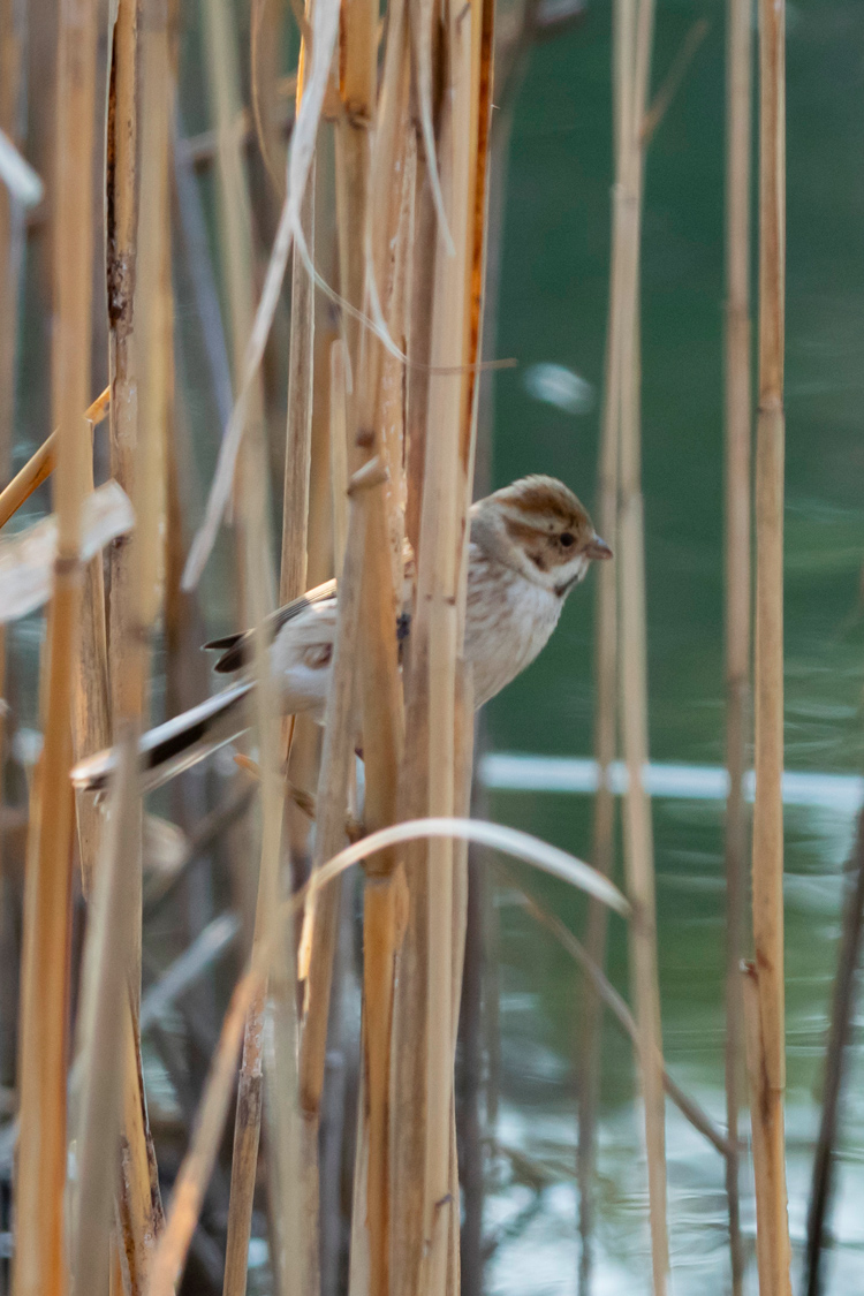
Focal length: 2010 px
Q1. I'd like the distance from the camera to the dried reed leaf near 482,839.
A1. approximately 473 mm

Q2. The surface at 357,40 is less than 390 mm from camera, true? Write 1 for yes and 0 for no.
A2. 0

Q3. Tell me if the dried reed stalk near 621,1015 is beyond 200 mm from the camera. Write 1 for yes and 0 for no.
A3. 1

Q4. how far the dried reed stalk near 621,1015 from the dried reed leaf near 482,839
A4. approximately 78 mm

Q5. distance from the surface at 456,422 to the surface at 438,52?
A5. approximately 94 mm

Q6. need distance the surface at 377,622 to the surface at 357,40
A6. approximately 143 mm

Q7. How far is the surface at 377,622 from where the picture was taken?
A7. approximately 508 mm

